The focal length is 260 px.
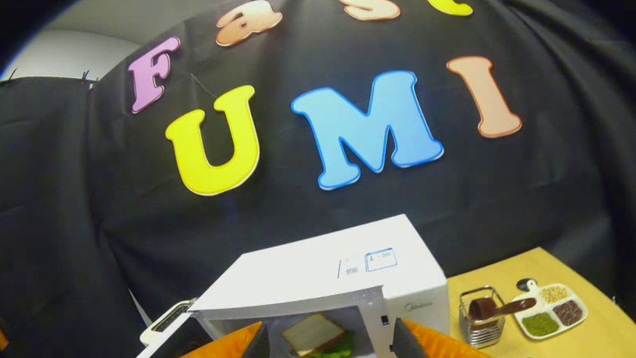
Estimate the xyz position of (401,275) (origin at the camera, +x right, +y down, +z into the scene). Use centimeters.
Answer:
(10.8, 13.9, 28.7)

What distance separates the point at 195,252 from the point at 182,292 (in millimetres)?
195

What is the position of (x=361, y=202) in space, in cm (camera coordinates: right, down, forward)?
(11.0, 6.6, 62.3)

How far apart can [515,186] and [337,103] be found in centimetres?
56.6

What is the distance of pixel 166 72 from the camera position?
683 millimetres

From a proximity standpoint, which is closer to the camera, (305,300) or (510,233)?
(305,300)

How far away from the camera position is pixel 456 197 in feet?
1.919

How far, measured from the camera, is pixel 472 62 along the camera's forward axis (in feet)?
1.889

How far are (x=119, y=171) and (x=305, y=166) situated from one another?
687 millimetres

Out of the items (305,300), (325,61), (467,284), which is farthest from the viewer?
(325,61)

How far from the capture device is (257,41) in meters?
0.656

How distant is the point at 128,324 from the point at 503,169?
1.311 metres

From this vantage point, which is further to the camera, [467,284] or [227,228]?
[227,228]

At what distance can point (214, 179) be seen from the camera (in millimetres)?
658

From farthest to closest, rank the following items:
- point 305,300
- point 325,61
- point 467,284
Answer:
point 325,61 > point 467,284 > point 305,300

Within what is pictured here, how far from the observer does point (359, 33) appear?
62.5 cm

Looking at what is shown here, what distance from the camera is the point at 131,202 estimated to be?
0.684 m

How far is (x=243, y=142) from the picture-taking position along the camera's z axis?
2.139 ft

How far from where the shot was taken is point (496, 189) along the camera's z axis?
0.564m

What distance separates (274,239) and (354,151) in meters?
0.337

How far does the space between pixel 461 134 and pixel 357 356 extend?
651mm

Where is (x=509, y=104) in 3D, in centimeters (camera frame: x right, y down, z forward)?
(56.1, -28.9, 55.7)
